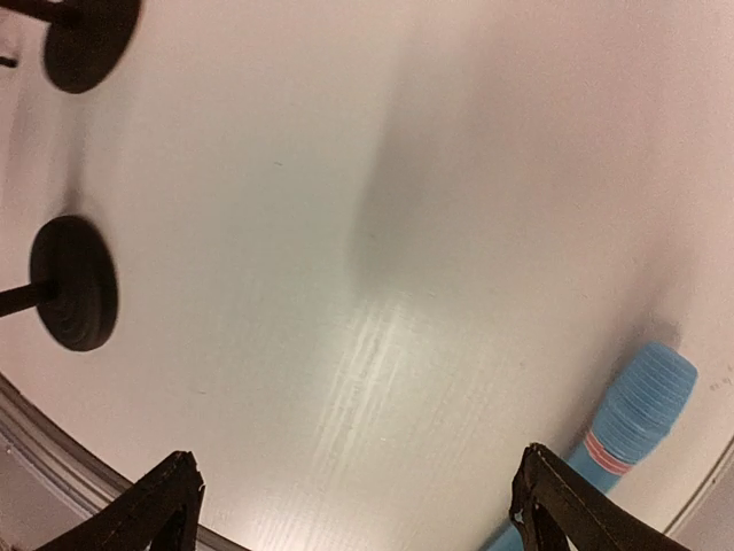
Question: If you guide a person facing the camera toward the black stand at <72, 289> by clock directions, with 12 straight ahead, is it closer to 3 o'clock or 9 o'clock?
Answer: 3 o'clock

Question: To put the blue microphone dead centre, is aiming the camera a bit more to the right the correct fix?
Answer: yes

